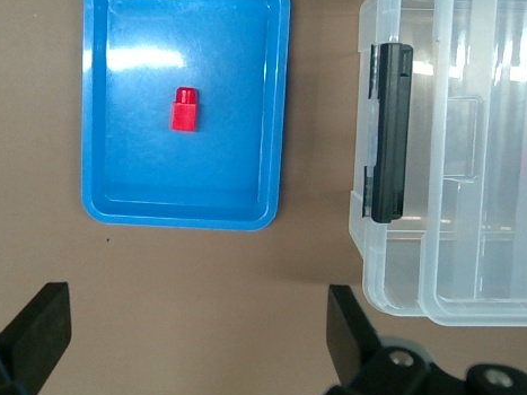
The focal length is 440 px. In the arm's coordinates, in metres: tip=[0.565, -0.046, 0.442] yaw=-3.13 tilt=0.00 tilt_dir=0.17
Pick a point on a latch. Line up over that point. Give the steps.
Latch: at (389, 130)
Spot straight below the gripper: (219, 161)
Gap right in the image ≈ 0.171 m
Gap up in the image ≈ 0.050 m
Image right, in the arm's axes = (cos(yaw), sin(yaw)) = (cos(-3.13), sin(-3.13)) = (-1.000, -0.012)
Image up, in the arm's axes = (-sin(yaw), cos(yaw)) = (0.012, -1.000)
Move = gap right × image right + gap up × image up = 0.171 × (-1.000, -0.012) + 0.050 × (0.012, -1.000) = (-0.170, -0.052) m
Goal = tip + move = (0.565, -0.046) + (-0.170, -0.052) = (0.395, -0.098) m
Distance to move = √((-0.170)² + (-0.052)²) = 0.178 m
Already lined up (within 0.02 m)? 0.178 ≥ 0.02, so no
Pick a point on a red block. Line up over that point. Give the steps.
Red block: at (185, 110)
Spot straight below the gripper: (219, 161)
Gap right in the image ≈ -0.042 m
Gap up in the image ≈ 0.072 m
Image right, in the arm's axes = (cos(yaw), sin(yaw)) = (cos(-3.13), sin(-3.13)) = (-1.000, -0.012)
Image up, in the arm's axes = (-sin(yaw), cos(yaw)) = (0.012, -1.000)
Move = gap right × image right + gap up × image up = -0.042 × (-1.000, -0.012) + 0.072 × (0.012, -1.000) = (0.043, -0.071) m
Goal = tip + move = (0.565, -0.046) + (0.043, -0.071) = (0.608, -0.117) m
Distance to move = √(0.043² + (-0.071)²) = 0.083 m
Already lined up (within 0.02 m)? 0.083 ≥ 0.02, so no
